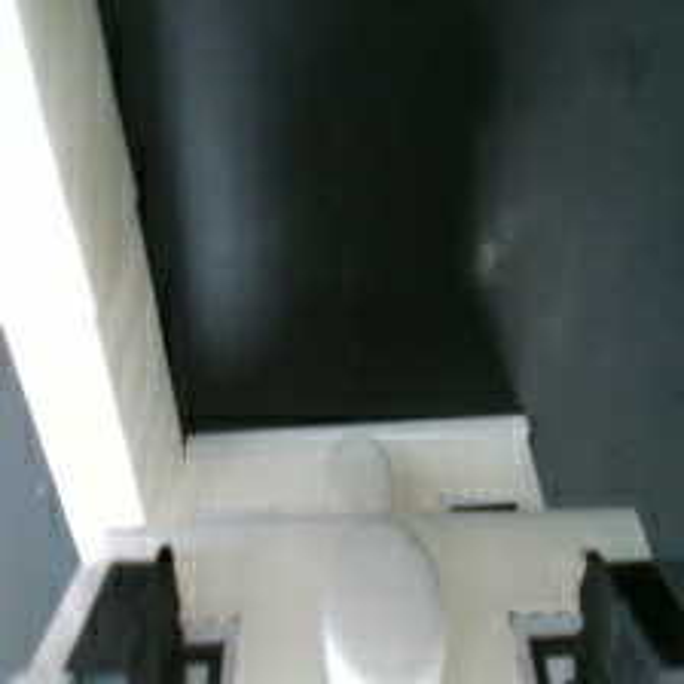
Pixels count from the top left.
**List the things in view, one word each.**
Gripper, wall, surface

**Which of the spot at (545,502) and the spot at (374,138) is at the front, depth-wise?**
spot at (374,138)

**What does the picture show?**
A close view of a dark surface bordered by a pale wall-like piece on the left, with a white gripper with black parts at the bottom.

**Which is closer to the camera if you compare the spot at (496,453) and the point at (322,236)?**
point at (322,236)

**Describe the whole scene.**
A white gripper with a rounded central part and black pieces on either side fills the bottom of the view. Beyond it is a smooth, dark surface, with a glossy black area in the middle and a greyer area on the right. A brightly lit, pale upright piece runs along the left side.

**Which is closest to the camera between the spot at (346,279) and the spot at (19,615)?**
spot at (346,279)

